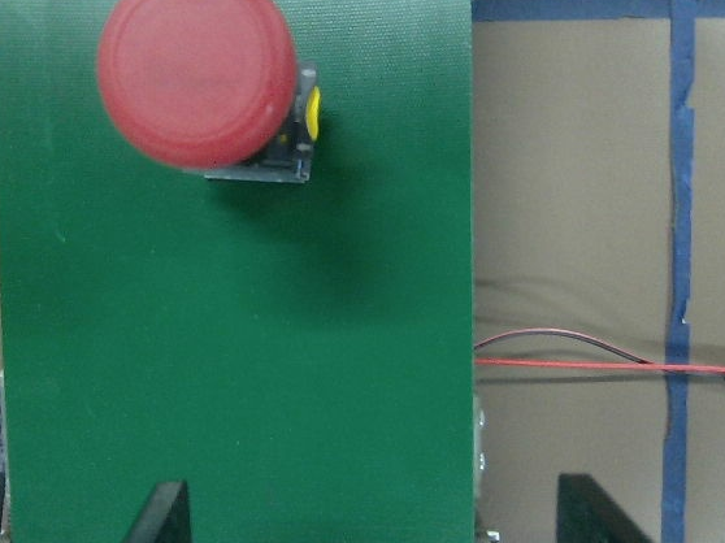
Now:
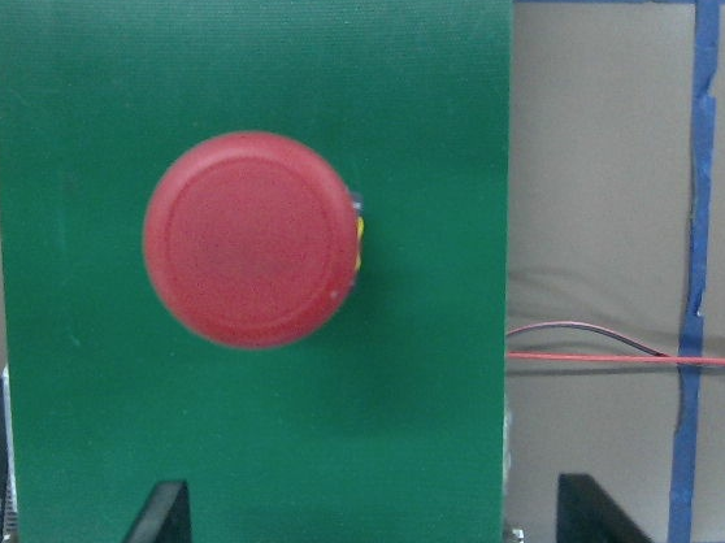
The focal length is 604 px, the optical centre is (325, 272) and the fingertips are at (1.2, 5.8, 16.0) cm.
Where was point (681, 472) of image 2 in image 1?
[672, 481]
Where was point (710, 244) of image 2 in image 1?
[693, 253]
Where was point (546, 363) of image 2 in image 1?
[530, 370]
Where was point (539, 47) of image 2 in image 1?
[518, 62]
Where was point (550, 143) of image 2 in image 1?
[530, 153]
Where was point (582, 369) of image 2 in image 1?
[567, 376]
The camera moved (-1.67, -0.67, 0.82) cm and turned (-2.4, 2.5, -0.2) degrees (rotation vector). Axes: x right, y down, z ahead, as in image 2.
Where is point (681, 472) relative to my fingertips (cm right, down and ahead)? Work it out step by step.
In image 1: (672, 481)
Lens distortion: small
With the camera's turn undone = (672, 481) rotated by (2.4, -2.5, 0.2) degrees = (633, 450)
Shift in x = 633 - 681 = -48 px
Pixels from centre = 633 - 325 = 308 px
Depth = (focal length · move right - pixels from centre · move ahead) / shift = (604 · (-1.67) - 308 · 0.82) / (-48) = (-1008.68 - 252.56) / (-48) = -1261.24 / (-48) = 26.3 cm
Right of the camera = (x - centre x) · depth / focal length = (681 - 325) · 26.3 / 604 = 15.5 cm
Down from the camera = (y - centre y) · depth / focal length = (472 - 272) · 26.3 / 604 = 8.7 cm
From the fingertips = (right, down, depth) - fingertips = (15.5, 8.7, 26.3) - (1.2, 5.8, 16.0) = (14.3, 2.9, 10.3) cm
Between the fingers? no
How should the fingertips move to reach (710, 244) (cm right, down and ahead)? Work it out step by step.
In image 1: (693, 253)
Lens distortion: small
With the camera's turn undone = (693, 253) rotated by (2.4, -2.5, 0.2) degrees = (659, 230)
Shift in x = 659 - 710 = -51 px
Pixels from centre = 659 - 325 = 334 px
Depth = (focal length · move right - pixels from centre · move ahead) / shift = (604 · (-1.67) - 334 · 0.82) / (-51) = (-1008.68 - 273.88) / (-51) = -1282.56 / (-51) = 25.1 cm
Right of the camera = (x - centre x) · depth / focal length = (710 - 325) · 25.1 / 604 = 16.0 cm
Down from the camera = (y - centre y) · depth / focal length = (244 - 272) · 25.1 / 604 = -1.2 cm
From the fingertips = (right, down, depth) - fingertips = (16.0, -1.2, 25.1) - (1.2, 5.8, 16.0) = (14.8, -7.0, 9.1) cm
Between the fingers? no
